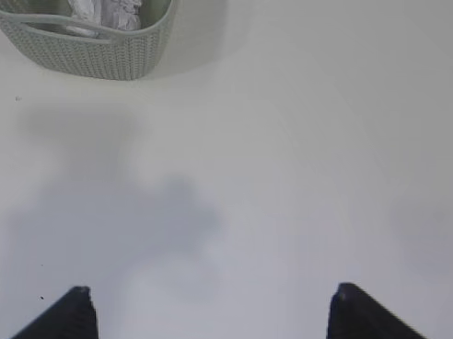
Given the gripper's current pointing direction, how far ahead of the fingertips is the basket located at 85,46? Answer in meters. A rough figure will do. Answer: About 0.28 meters, forward only.
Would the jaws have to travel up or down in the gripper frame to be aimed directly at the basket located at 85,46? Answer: Move the gripper up.
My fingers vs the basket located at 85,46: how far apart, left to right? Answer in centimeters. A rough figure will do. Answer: Something like 9 centimeters to the left.
